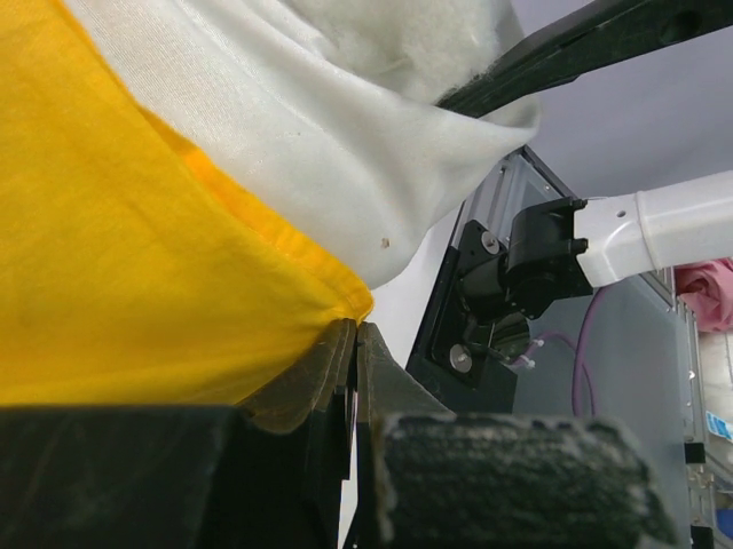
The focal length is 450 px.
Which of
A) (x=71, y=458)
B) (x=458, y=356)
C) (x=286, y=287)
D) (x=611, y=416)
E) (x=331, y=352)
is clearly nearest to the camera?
(x=71, y=458)

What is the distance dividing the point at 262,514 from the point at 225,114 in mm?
114

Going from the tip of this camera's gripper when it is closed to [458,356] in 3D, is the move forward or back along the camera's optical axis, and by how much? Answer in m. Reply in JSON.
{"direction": "forward", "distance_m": 0.309}

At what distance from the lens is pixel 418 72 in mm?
151

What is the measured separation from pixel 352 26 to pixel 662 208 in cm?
29.7

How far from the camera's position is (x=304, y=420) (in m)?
0.068

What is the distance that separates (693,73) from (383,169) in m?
0.560

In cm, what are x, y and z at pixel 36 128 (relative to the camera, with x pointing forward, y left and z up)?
(12.5, 9.5, 4.2)

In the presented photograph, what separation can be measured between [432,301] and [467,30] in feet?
1.132

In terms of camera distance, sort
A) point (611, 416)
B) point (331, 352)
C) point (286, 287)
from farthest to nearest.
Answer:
1. point (611, 416)
2. point (286, 287)
3. point (331, 352)

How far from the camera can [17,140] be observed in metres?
0.125

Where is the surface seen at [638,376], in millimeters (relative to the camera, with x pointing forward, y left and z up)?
(670, -403, -148)

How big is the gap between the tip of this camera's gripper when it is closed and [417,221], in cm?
4.5

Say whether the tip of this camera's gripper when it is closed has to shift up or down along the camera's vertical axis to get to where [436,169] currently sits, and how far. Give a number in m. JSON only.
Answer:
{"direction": "up", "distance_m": 0.053}

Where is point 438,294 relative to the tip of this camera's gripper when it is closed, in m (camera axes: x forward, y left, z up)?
(0.327, -0.075, 0.000)

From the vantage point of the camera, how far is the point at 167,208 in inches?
5.14

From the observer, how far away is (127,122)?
12.5cm

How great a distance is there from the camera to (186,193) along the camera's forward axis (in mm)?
129

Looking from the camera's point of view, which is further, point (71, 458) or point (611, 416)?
point (611, 416)

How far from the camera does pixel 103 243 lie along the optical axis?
5.20 inches

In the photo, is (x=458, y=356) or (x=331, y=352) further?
(x=458, y=356)

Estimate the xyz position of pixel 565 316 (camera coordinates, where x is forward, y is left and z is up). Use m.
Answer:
(0.605, -0.263, -0.051)

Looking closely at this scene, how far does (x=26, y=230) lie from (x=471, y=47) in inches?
5.86

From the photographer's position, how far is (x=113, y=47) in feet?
0.397

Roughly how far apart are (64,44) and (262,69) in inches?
2.06

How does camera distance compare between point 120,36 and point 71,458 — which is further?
point 120,36

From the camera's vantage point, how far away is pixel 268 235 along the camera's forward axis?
133 mm
